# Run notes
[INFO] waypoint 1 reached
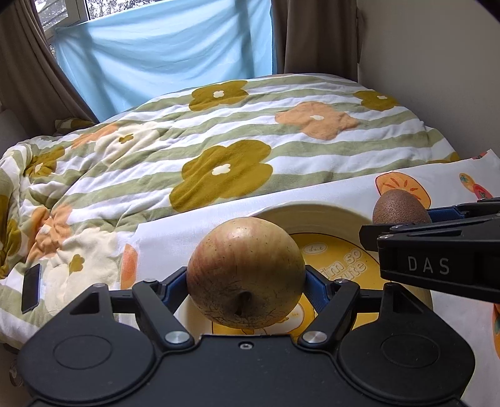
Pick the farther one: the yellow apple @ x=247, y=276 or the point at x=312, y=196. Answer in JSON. {"answer": "point at x=312, y=196"}
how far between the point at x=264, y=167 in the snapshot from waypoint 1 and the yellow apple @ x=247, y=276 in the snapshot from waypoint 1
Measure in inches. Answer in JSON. {"answer_in": 18.9}
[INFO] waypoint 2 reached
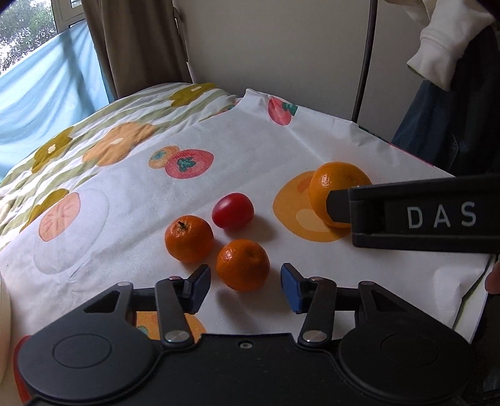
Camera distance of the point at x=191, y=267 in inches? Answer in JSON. {"answer_in": 7.1}
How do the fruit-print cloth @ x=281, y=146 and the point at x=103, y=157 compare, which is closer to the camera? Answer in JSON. {"answer": "fruit-print cloth @ x=281, y=146"}
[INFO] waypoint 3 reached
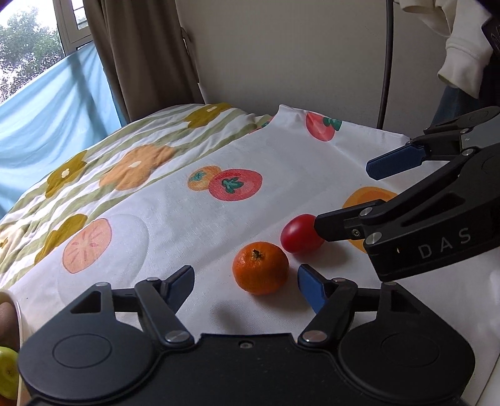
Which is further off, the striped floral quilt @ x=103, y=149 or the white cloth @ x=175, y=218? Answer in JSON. {"answer": "striped floral quilt"}
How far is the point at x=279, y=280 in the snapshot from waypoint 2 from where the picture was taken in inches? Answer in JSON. {"answer_in": 6.6}
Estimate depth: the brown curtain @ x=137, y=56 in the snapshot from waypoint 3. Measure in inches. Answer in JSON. {"answer_in": 38.3}
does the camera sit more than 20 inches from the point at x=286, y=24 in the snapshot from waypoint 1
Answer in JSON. {"answer": true}
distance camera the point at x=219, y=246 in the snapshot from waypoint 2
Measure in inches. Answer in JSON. {"answer_in": 7.6}
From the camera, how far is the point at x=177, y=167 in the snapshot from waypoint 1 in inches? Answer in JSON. {"answer_in": 25.6}
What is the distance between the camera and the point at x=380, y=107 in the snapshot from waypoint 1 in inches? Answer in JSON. {"answer_in": 30.6}
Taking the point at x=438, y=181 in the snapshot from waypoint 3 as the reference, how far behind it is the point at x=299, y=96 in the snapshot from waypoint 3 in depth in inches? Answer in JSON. {"answer_in": 29.4}
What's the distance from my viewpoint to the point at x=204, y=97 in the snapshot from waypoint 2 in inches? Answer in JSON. {"answer_in": 31.5}
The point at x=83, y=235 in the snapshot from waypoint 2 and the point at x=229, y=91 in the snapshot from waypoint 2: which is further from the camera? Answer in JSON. {"answer": "point at x=229, y=91 in the snapshot from waypoint 2"}
